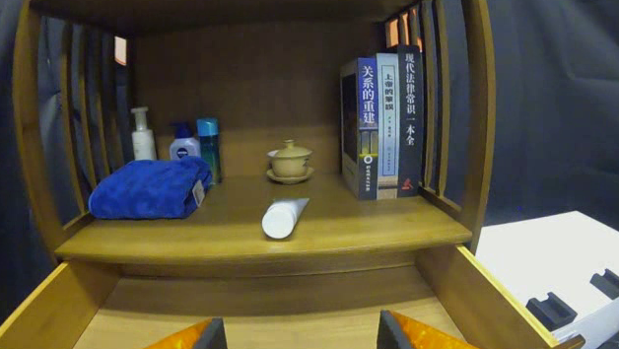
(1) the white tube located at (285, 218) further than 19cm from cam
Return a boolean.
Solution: true
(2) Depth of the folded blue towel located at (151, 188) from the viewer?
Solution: It's 43.9cm away.
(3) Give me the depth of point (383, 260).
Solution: Roughly 50.0cm.
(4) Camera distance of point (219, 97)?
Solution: Approximately 64.7cm.
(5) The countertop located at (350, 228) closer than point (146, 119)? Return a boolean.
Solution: true
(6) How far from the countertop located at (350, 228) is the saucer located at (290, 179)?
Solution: roughly 23.9cm
